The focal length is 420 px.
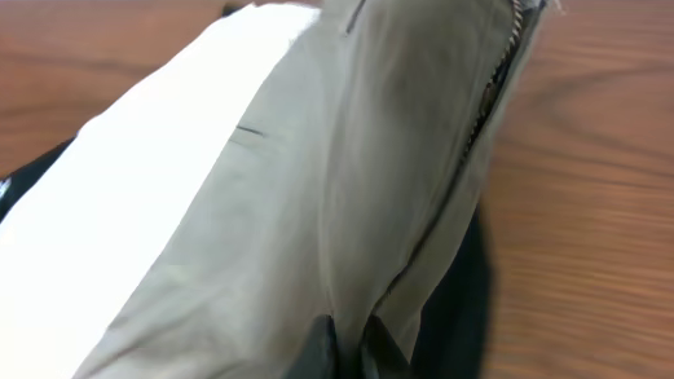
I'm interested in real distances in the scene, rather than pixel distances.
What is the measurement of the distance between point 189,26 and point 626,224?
1.261 feet

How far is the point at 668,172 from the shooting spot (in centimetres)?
27.5

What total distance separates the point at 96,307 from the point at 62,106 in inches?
7.50

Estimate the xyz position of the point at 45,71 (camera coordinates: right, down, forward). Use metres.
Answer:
(-0.271, -0.110, 0.397)

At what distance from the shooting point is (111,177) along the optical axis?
1.067ft

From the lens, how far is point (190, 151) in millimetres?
324

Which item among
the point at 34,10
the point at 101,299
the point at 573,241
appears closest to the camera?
the point at 573,241

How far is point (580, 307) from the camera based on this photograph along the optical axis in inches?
10.18

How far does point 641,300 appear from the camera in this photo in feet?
0.833

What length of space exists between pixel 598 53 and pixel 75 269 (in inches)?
16.60

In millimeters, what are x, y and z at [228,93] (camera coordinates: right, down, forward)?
(-85, -76, 334)

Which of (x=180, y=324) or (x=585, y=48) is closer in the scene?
(x=180, y=324)

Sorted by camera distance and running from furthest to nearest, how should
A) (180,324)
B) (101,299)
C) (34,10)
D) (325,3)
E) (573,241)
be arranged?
(34,10) > (325,3) > (101,299) > (573,241) > (180,324)

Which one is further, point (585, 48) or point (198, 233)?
point (585, 48)

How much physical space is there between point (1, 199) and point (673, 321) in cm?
48.3

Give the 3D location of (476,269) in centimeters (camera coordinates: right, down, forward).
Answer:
(8.9, 5.1, 26.5)

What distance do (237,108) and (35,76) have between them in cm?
22.0

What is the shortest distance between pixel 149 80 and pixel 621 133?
360mm

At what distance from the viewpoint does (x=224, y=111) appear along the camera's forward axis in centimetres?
33.0

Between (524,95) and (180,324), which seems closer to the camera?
(180,324)

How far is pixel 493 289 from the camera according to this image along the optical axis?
0.270 m

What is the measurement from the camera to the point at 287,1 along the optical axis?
36.7cm

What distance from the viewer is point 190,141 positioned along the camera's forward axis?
327 mm
